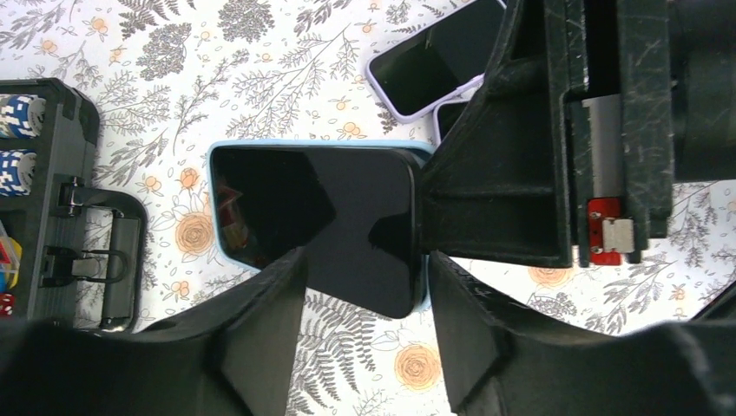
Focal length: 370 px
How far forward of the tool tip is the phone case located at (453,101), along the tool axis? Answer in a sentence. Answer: The approach depth from the fingertips to the phone case located at (453,101) is about 22.2 centimeters.
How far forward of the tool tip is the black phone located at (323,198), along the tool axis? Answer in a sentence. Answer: The approach depth from the fingertips to the black phone located at (323,198) is about 2.8 centimeters.
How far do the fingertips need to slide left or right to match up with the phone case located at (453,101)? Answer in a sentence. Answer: The sideways correction needed to align the end effector with the phone case located at (453,101) is 8.0 centimeters right.
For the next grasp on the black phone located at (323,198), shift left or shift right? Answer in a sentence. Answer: In this image, the black phone located at (323,198) sits on the gripper's left.
